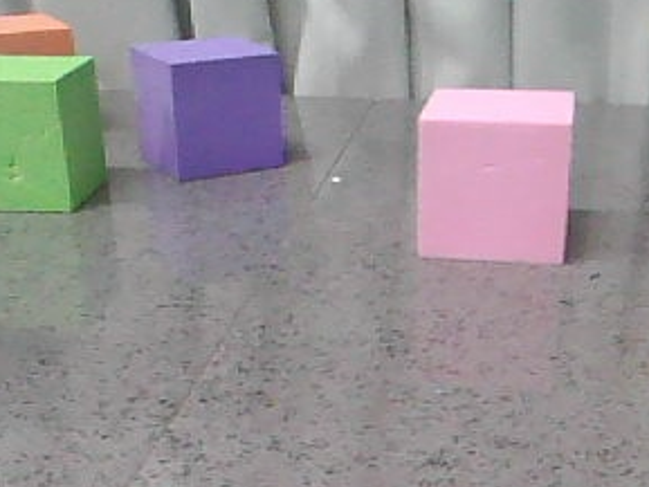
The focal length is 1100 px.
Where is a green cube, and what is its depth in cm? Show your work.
Location: (14, 117)
Edges: (16, 57), (16, 209)
Size in the image = 209 − 57 = 152 px
Real size ≈ 7.3 cm
Depth = focal length × real size / size in the image = 1100 × 7.3 / 152 = 52.8 cm
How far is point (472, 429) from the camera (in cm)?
33.6
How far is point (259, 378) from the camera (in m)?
0.368
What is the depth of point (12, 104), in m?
0.503
